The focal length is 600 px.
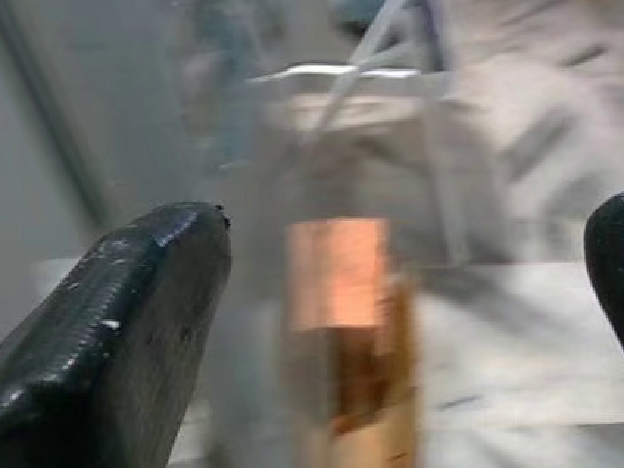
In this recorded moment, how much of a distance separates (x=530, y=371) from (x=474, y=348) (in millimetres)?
95

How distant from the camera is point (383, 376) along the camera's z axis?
882 mm

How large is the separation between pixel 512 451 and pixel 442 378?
148 millimetres

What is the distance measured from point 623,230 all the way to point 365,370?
78.6cm

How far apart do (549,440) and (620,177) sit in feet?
2.132

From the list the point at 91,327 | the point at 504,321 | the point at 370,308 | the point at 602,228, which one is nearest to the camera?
the point at 91,327

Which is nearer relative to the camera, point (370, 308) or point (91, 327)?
point (91, 327)

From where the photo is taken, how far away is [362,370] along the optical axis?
2.793 ft

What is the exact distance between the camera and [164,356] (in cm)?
7.5

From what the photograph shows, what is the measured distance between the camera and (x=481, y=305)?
102.5 centimetres

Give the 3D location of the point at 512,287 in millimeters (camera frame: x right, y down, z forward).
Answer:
(359, 96, 1045)

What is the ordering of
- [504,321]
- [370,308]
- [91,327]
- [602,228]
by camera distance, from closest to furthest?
[91,327] < [602,228] < [370,308] < [504,321]

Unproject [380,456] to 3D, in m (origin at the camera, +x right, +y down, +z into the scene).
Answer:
(0.096, 0.309, 0.843)

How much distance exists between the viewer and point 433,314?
3.360 feet

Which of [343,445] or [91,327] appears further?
[343,445]

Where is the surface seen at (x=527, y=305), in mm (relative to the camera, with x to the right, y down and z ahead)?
(375, 125, 1015)

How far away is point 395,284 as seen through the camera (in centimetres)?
106.4

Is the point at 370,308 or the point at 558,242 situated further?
the point at 558,242

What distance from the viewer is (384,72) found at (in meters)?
0.852

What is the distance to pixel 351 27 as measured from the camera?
3.028ft

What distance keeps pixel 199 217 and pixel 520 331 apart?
971mm

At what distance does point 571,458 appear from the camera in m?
0.833

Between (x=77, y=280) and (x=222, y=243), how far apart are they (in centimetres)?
3.8
